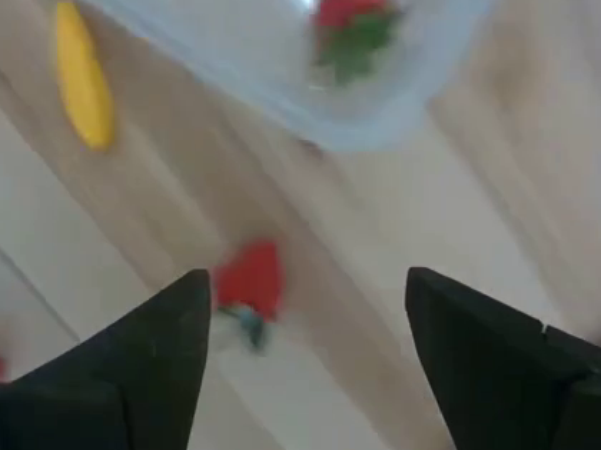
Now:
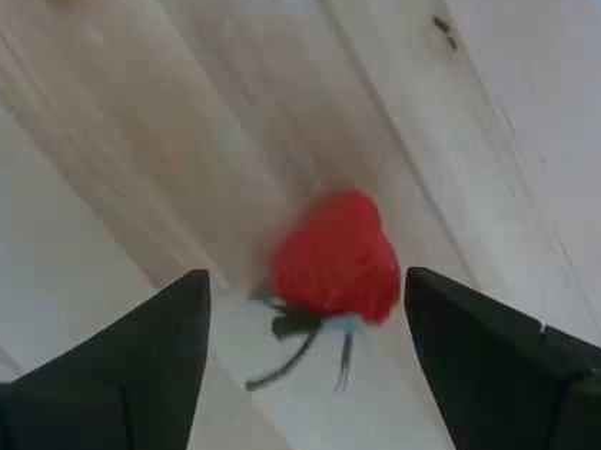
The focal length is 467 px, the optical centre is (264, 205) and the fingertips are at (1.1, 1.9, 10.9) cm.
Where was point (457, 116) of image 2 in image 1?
[329, 193]
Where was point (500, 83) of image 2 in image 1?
[354, 172]
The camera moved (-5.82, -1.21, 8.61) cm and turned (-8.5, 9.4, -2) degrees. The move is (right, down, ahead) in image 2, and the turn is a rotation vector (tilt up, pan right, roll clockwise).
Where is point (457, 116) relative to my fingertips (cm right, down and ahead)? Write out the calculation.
Match in image 1: (329, 193)
Lens distortion: small
Corrected for the turn = (329, 193) rotated by (8.5, -9.4, 2) degrees = (254, 124)
Disparity in x = 254 - 457 = -203 px
Pixels from centre = 254 - 264 = -10 px
Depth = (focal length × move right - pixels from centre × move ahead) / disparity = (467 × (-5.82) - (-10) × 8.61) / (-203) = (-2717.94 - (-86.1)) / (-203) = -2631.84 / (-203) = 13.0 cm
Right of the camera = (x - centre x) × depth / focal length = (457 - 264) × 13.0 / 467 = 5.4 cm
Down from the camera = (y - centre y) × depth / focal length = (116 - 205) × 13.0 / 467 = -2.5 cm
From the fingertips = (right, down, depth) - fingertips = (5.4, -2.5, 13.0) - (1.1, 1.9, 10.9) = (4.3, -4.4, 2.1) cm
Would closing now pinch that exact spot? no
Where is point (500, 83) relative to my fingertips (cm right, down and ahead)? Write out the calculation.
Match in image 1: (354, 172)
Lens distortion: small
Corrected for the turn = (354, 172) rotated by (8.5, -9.4, 2) degrees = (280, 104)
Disparity in x = 280 - 500 = -220 px
Pixels from centre = 280 - 264 = 16 px
Depth = (focal length × move right - pixels from centre × move ahead) / disparity = (467 × (-5.82) - 16 × 8.61) / (-220) = (-2717.94 - 137.76) / (-220) = -2855.7 / (-220) = 13.0 cm
Right of the camera = (x - centre x) × depth / focal length = (500 - 264) × 13.0 / 467 = 6.6 cm
Down from the camera = (y - centre y) × depth / focal length = (83 - 205) × 13.0 / 467 = -3.4 cm
From the fingertips = (right, down, depth) - fingertips = (6.6, -3.4, 13.0) - (1.1, 1.9, 10.9) = (5.5, -5.3, 2.1) cm
Would closing now pinch that exact spot? no
